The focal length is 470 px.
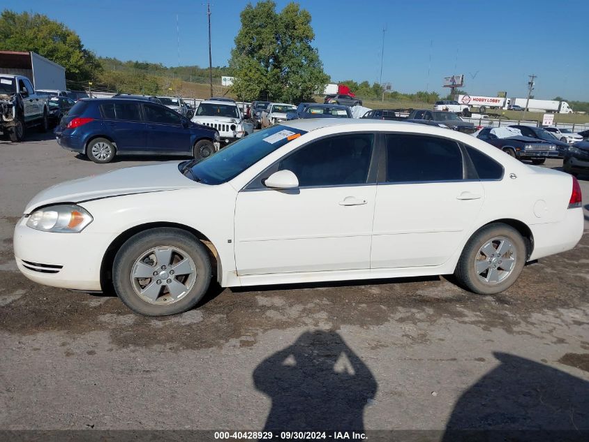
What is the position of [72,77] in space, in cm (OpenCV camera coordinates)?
(-2817, -1819, 5932)

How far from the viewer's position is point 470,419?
2843mm

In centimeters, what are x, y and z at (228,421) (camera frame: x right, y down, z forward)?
(-38, 117, 272)

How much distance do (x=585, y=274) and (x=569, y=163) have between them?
1018cm

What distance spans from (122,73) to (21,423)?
7153 cm

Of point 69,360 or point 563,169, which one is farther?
point 563,169

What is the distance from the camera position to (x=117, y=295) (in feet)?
13.0

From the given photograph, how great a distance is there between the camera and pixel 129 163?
1285cm

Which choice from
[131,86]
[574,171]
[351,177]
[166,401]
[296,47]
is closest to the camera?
[166,401]

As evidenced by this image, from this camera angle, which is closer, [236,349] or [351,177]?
[236,349]

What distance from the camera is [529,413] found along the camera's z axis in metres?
2.92

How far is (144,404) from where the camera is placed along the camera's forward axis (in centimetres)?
282

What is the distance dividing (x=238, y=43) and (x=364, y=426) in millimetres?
47628

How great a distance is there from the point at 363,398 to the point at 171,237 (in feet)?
6.27

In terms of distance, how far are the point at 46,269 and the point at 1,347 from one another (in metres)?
0.64

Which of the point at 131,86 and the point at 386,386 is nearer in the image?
the point at 386,386

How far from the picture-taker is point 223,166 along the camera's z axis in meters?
4.37

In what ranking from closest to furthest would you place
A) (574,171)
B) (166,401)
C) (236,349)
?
(166,401), (236,349), (574,171)

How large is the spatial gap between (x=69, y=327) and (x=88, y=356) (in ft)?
1.69

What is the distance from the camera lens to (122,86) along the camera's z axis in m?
59.9

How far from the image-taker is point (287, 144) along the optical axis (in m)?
4.08

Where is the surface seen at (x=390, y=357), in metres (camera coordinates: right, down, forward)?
(0.72, 1.02, 3.49)

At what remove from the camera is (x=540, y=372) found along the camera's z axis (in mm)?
3376
